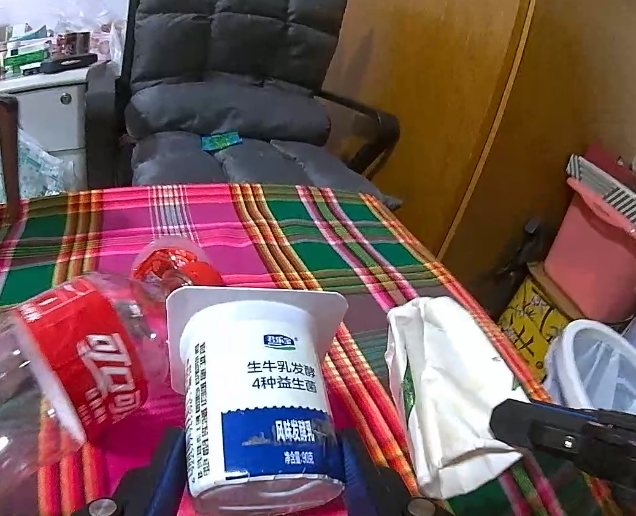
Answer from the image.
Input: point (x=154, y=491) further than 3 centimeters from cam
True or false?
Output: True.
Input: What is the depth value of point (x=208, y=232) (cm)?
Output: Approx. 27.6 centimeters.
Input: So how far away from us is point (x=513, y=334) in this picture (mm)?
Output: Approx. 709 millimeters.
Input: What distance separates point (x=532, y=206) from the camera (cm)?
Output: Approx. 63.3 centimeters.
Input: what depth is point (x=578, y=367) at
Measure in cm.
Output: Approx. 33.2 centimeters.
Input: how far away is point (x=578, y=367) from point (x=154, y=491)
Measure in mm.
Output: Approx. 426 millimeters.
